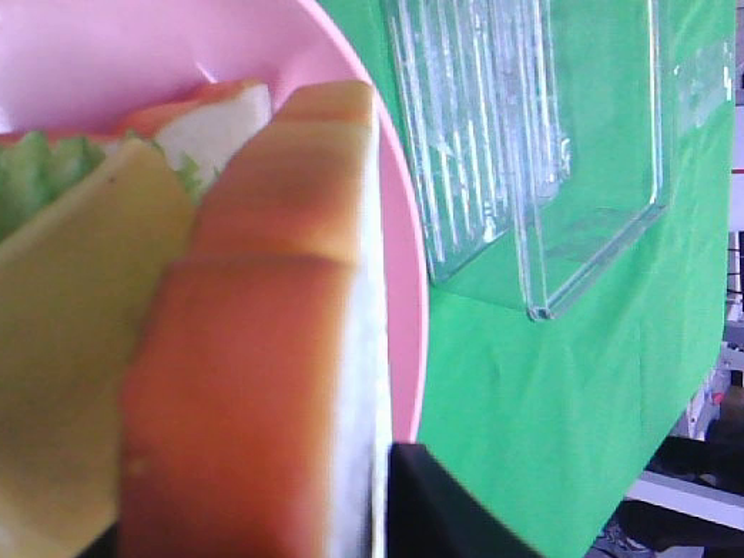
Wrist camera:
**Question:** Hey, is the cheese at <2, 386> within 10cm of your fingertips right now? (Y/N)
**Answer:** Y.

